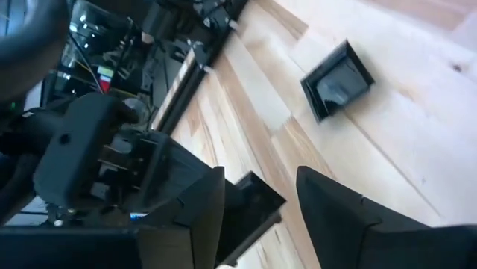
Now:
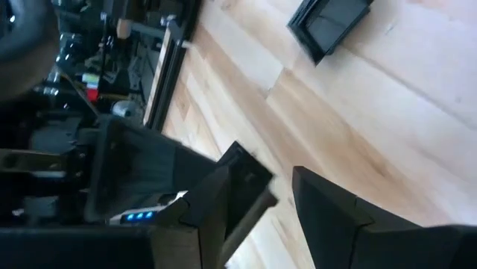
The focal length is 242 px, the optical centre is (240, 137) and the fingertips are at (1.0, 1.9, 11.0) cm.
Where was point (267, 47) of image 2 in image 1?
[279, 93]
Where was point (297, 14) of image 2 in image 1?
[311, 74]
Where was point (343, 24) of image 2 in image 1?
[347, 94]
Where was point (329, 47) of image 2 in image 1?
[332, 110]
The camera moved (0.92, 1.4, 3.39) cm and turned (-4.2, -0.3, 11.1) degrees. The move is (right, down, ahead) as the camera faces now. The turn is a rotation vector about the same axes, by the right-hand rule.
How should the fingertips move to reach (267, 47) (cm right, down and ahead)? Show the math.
Same point in image 1: (279, 93)
Lens distortion: small
Corrected for the turn = (279, 93) rotated by (4.2, 0.3, -11.1) degrees = (270, 67)
Disparity in y = 67 − 47 = 20 px
Pixels from centre = 67 − 137 = -70 px
Depth = (focal length × move down − pixels from centre × move ahead) ÷ disparity = (242 × 1.4 − (-70) × 3.39) ÷ 20 = (338.8 − (-237.3)) ÷ 20 = 576.1 ÷ 20 = 28.8 cm
Right of the camera = (x − centre x) × depth ÷ focal length = (267 − 240) × 28.8 ÷ 242 = 3.2 cm
Down from the camera = (y − centre y) × depth ÷ focal length = (47 − 137) × 28.8 ÷ 242 = -10.7 cm
From the fingertips = (right, down, depth) − fingertips = (3.2, -10.7, 28.8) − (1.0, 1.9, 11.0) = (2.2, -12.6, 17.8) cm
If I closed now, would that point be between the fingertips? no
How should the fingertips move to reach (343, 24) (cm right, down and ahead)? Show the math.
Same point in image 1: (347, 94)
Lens distortion: small
Corrected for the turn = (347, 94) rotated by (4.2, 0.3, -11.1) degrees = (338, 55)
Disparity in y = 55 − 24 = 31 px
Pixels from centre = 55 − 137 = -82 px
Depth = (focal length × move down − pixels from centre × move ahead) ÷ disparity = (242 × 1.4 − (-82) × 3.39) ÷ 31 = (338.8 − (-277.98)) ÷ 31 = 616.78 ÷ 31 = 19.9 cm
Right of the camera ≈ 8.6 cm
Down from the camera ≈ -9.4 cm
From the fingertips = (right, down, depth) − fingertips = (8.6, -9.4, 19.9) − (1.0, 1.9, 11.0) = (7.6, -11.3, 8.9) cm
If I closed now, would that point be between the fingertips? no
